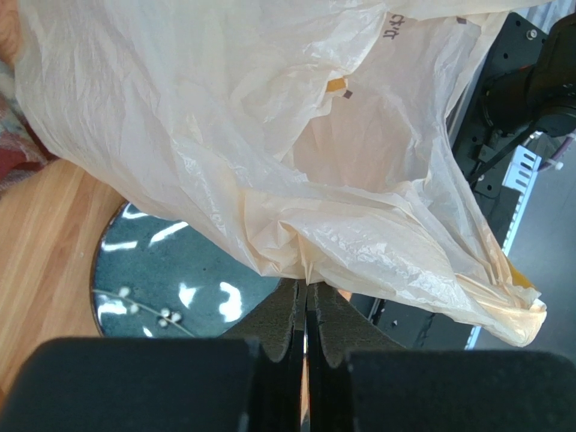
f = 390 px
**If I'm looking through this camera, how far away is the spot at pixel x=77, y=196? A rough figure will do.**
approx. 13 inches

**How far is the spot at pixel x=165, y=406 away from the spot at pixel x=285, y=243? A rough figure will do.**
approx. 4 inches

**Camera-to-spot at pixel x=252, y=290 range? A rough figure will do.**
approx. 14 inches

